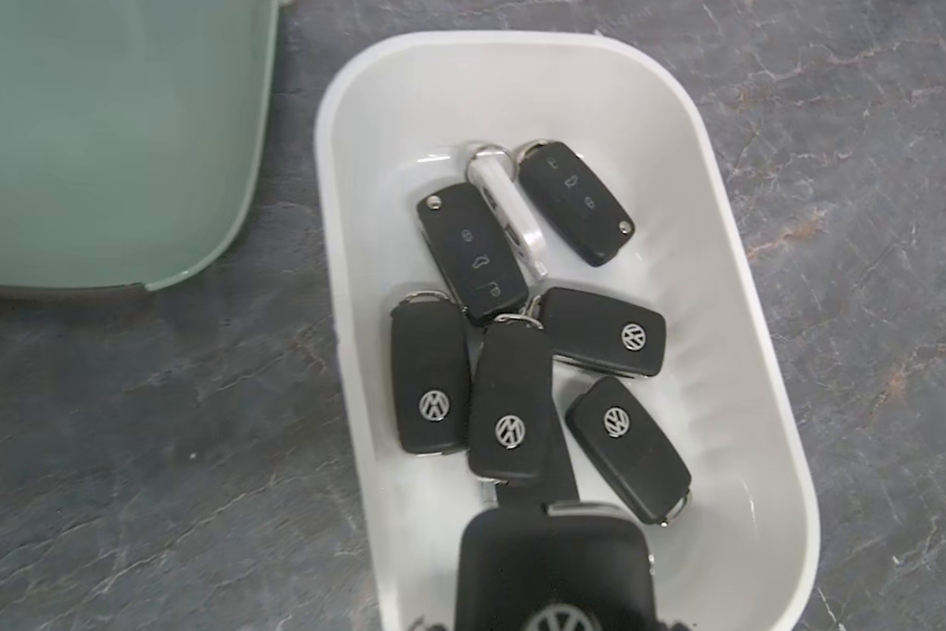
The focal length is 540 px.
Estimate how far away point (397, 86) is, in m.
0.227
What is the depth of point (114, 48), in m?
0.141
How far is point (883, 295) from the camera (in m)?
0.335
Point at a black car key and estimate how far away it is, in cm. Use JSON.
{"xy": [620, 436], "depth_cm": 24.8}
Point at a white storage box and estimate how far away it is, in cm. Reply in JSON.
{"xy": [433, 91], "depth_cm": 23.9}
